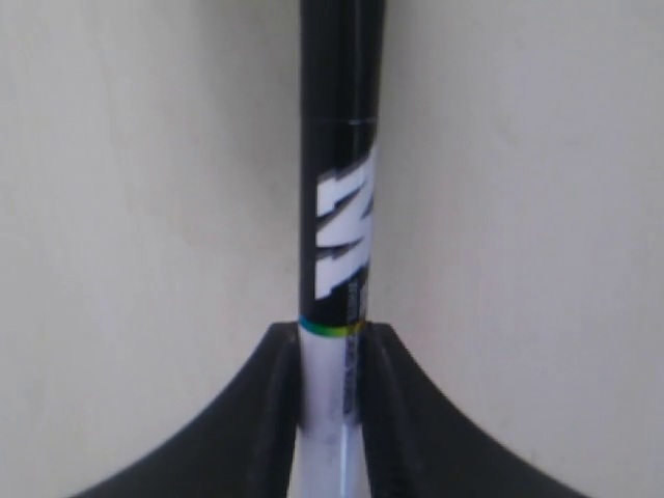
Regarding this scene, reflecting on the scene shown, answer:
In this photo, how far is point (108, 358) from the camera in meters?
0.17

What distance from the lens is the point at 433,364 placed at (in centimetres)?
16.1

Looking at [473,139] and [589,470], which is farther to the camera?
[589,470]

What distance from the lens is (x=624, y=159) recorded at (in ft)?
0.44

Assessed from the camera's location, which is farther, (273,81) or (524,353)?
(524,353)

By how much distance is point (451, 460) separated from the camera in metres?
0.07

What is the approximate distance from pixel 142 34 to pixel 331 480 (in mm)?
118

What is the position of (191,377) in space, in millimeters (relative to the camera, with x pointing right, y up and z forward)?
(-47, -51, 172)

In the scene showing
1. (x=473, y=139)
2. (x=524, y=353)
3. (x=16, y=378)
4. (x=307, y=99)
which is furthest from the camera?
(x=16, y=378)

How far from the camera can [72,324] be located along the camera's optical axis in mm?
170

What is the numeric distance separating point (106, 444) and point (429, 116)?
16.0cm

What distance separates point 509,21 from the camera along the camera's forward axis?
0.411 feet

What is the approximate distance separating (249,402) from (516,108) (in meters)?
0.10

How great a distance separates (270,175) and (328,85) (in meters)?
0.07

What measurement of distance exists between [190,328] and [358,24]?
11.9 cm

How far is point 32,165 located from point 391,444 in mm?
132

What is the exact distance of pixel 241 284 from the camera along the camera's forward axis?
15.8cm

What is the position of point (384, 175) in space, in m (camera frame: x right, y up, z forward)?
(0.015, 0.014, 0.142)

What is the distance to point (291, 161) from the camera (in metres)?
0.14

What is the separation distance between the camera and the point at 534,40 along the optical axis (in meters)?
0.13

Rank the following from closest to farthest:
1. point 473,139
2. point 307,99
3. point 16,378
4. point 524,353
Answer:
point 307,99 → point 473,139 → point 524,353 → point 16,378

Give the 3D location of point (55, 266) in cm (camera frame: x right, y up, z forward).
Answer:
(-8.7, -1.3, 16.3)
